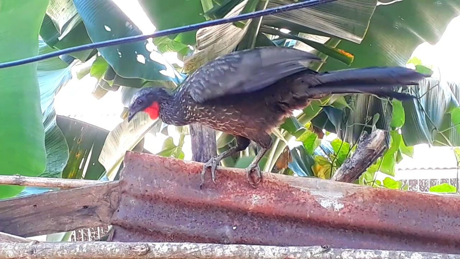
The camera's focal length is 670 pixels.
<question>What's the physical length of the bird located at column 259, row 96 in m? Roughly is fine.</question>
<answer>Roughly 0.7 m</answer>
